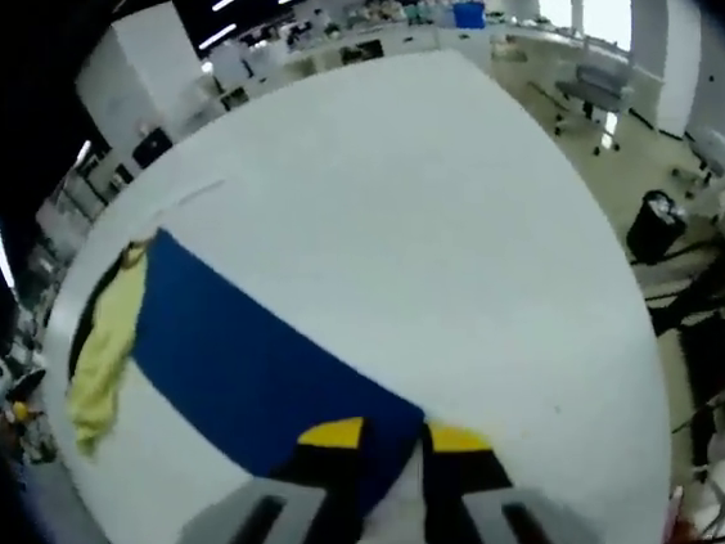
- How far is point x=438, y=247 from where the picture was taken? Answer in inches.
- about 7.2in
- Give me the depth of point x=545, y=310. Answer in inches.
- about 5.3in
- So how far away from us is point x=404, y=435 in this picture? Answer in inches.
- about 4.5in
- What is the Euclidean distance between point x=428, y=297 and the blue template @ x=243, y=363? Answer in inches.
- about 5.4in
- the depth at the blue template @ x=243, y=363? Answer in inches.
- about 6.8in
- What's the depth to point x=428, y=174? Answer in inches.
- about 9.3in
